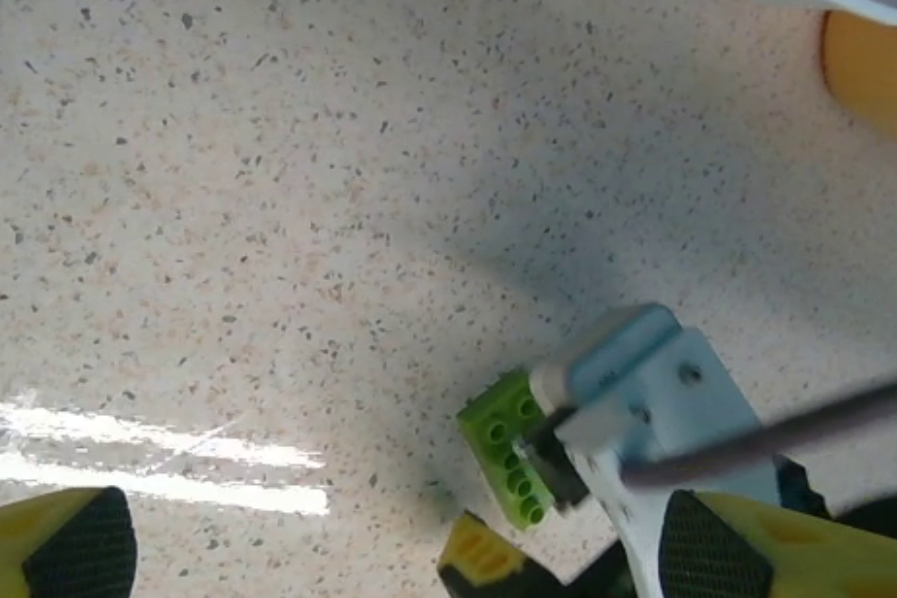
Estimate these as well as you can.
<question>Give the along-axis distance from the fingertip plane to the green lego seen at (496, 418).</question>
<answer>17 cm</answer>
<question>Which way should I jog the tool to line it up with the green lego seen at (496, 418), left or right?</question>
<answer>right</answer>
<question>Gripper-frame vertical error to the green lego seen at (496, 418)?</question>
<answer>12 cm down</answer>
